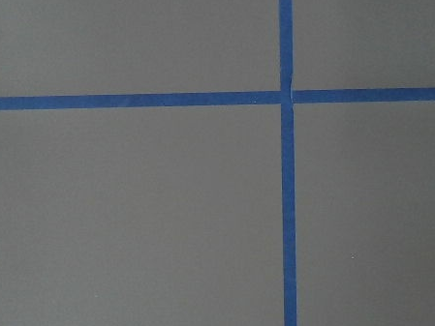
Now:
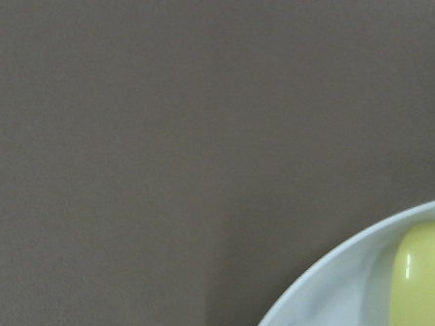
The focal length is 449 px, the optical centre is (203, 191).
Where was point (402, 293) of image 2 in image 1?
out of view
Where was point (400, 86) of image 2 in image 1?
out of view
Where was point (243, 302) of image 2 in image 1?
out of view
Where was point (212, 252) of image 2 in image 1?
out of view
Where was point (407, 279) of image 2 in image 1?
out of view
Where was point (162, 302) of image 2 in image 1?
out of view
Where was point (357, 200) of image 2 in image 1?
out of view
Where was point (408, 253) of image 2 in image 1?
out of view
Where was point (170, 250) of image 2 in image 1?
out of view
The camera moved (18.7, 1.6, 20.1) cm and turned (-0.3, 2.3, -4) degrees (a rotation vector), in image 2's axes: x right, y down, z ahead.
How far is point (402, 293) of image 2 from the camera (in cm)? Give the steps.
Same point in image 1: out of view, so can't triangulate
Estimated depth ~ 14.8 cm
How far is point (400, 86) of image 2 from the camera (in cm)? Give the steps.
Same point in image 1: out of view, so can't triangulate
Estimated depth ~ 15.5 cm
